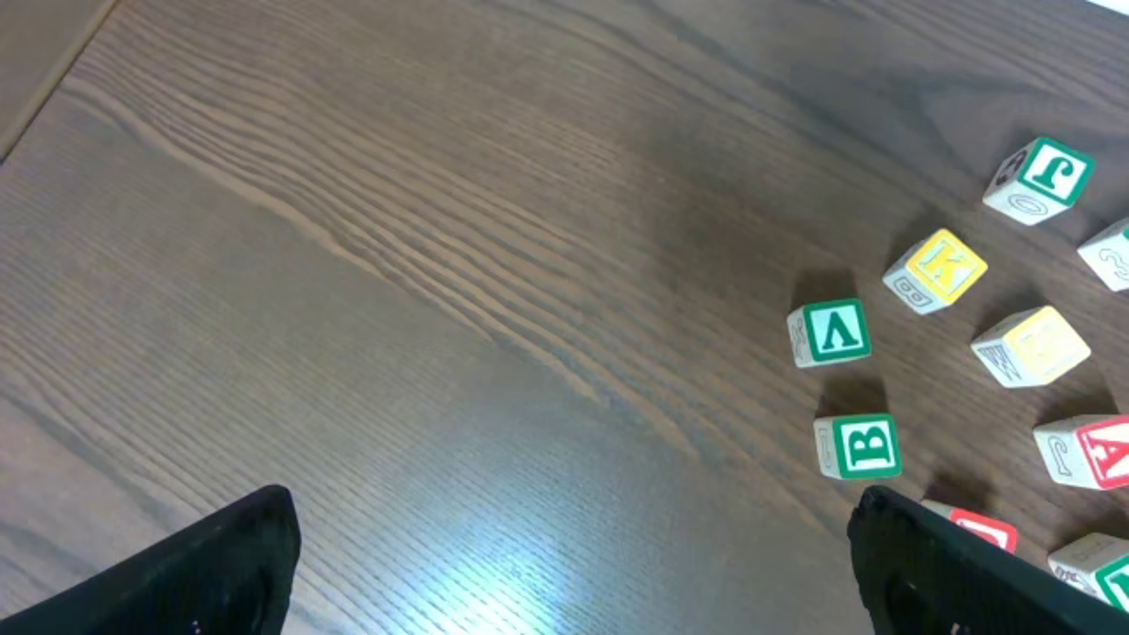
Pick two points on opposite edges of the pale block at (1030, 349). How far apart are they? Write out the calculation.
Actual span ~ 3.5 cm
Opposite edges: (1009, 318), (1052, 380)
Span in pixels = sqrt((1052 - 1009)**2 + (380 - 318)**2) = 75 px
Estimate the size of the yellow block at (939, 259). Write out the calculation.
Actual span ~ 3.0 cm
Opposite edges: (923, 243), (967, 287)
Span in pixels = sqrt((967 - 923)**2 + (287 - 243)**2) = 62 px
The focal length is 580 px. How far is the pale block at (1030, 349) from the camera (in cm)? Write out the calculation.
Distance from the camera = focal length * actual span / span in pixels = 580 * 3.5 / 75 = 27.1 cm
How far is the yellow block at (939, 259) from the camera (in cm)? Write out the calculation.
Distance from the camera = focal length * actual span / span in pixels = 580 * 3.0 / 62 = 28.1 cm
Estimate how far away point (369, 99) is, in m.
0.380
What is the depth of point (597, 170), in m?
0.354
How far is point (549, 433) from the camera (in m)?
0.329
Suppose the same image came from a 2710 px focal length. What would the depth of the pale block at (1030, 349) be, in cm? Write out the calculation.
Distance from the camera = focal length * actual span / span in pixels = 2710 * 3.5 / 75 = 126.5 cm
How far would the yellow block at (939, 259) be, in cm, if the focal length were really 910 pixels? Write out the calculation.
Distance from the camera = focal length * actual span / span in pixels = 910 * 3.0 / 62 = 44.0 cm
